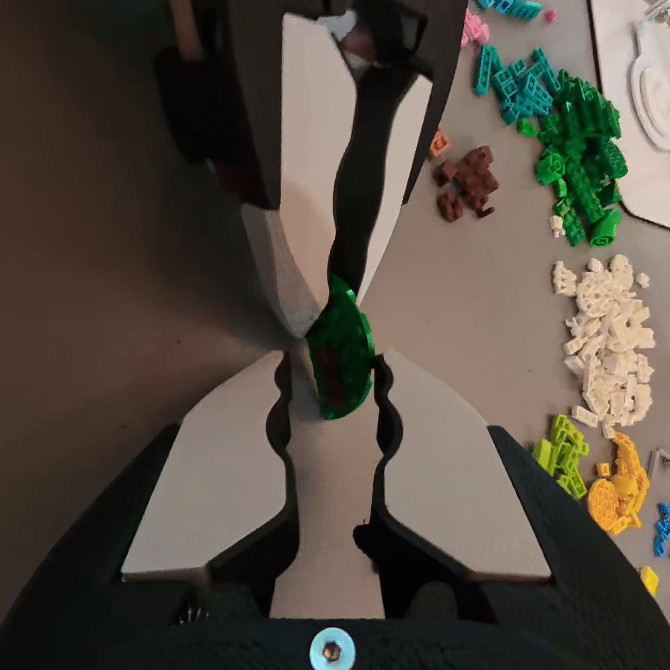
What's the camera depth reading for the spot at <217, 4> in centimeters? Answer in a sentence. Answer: From the viewpoint of this photo, the spot at <217, 4> is 8.7 cm away.
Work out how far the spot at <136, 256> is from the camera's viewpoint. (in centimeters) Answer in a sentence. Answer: In this image, the depth of the spot at <136, 256> is roughly 14.2 cm.
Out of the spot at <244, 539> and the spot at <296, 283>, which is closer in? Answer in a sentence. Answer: Of the spot at <244, 539> and the spot at <296, 283>, nearest the camera position is the spot at <244, 539>.
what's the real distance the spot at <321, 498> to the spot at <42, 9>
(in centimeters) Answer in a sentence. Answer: The spot at <321, 498> and the spot at <42, 9> are 19.8 cm apart.
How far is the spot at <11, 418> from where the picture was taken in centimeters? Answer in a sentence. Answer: Looking through the camera, the spot at <11, 418> is about 11.4 cm away.
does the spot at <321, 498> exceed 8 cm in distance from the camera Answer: Yes.
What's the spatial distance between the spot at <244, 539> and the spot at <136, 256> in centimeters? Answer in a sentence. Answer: Between the spot at <244, 539> and the spot at <136, 256>, the distance is 11.3 cm.
